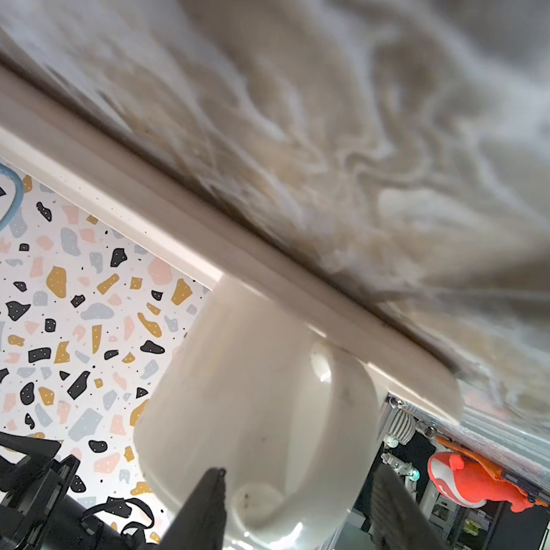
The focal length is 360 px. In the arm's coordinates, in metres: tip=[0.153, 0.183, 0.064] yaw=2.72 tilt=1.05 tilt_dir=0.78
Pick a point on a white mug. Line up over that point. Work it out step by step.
White mug: pixel (254, 407)
Going straight down, the gripper lands at: (393, 306)
Gap right in the image ≈ -0.019 m
Gap up in the image ≈ -0.016 m
Image right, in the arm's axes = (cos(yaw), sin(yaw)) = (cos(2.72), sin(2.72)) = (-0.912, 0.409)
Image up, in the arm's axes = (-sin(yaw), cos(yaw)) = (-0.409, -0.912)
Move = gap right * image right + gap up * image up = -0.019 * (-0.912, 0.409) + (-0.016) * (-0.409, -0.912) = (0.024, 0.007) m
Target = tip + move = (0.153, 0.183) + (0.024, 0.007) = (0.177, 0.190) m
Distance to move = sqrt(0.024^2 + 0.007^2) = 0.025 m
Lined up before moving (within 0.02 m)? 0.025 >= 0.02, so no
